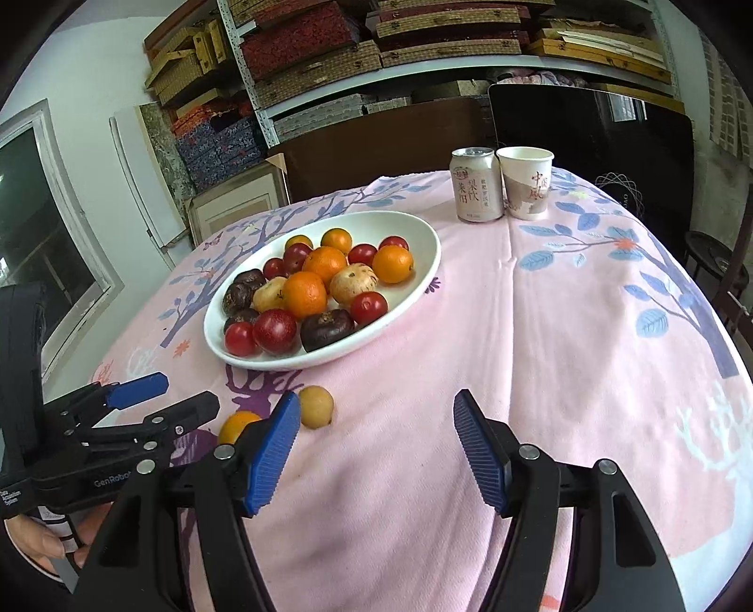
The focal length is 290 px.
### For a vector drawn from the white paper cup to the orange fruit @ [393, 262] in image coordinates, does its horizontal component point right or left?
Left

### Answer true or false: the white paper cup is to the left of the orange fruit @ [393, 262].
False

